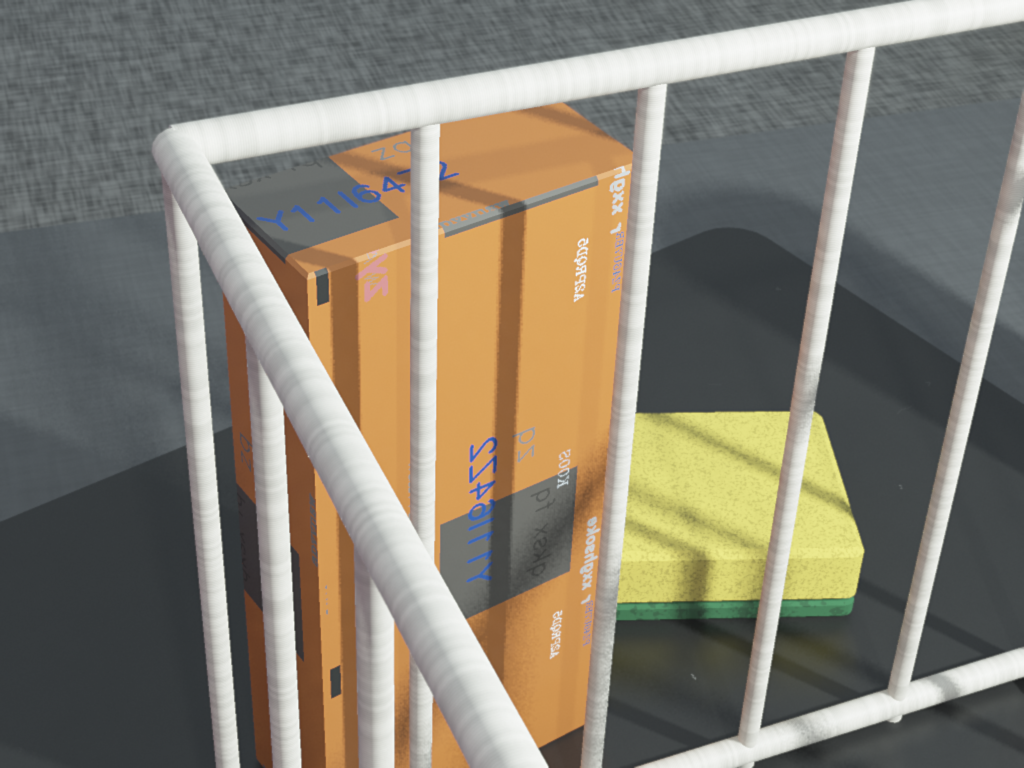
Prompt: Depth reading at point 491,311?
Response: 0.391 m

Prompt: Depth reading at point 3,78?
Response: 2.267 m

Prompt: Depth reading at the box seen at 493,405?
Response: 0.407 m

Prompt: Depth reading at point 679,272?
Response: 0.673 m

